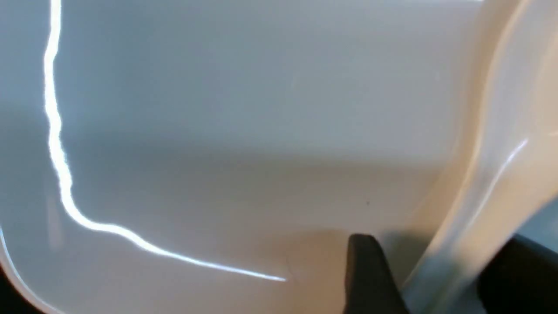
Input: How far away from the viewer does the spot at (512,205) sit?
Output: about 0.108 meters
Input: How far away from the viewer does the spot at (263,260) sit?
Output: about 0.125 meters
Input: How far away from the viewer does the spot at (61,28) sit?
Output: about 0.115 meters
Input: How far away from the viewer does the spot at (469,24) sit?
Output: about 0.109 meters
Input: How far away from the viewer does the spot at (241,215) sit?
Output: about 0.123 meters
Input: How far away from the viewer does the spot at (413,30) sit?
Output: about 0.112 meters
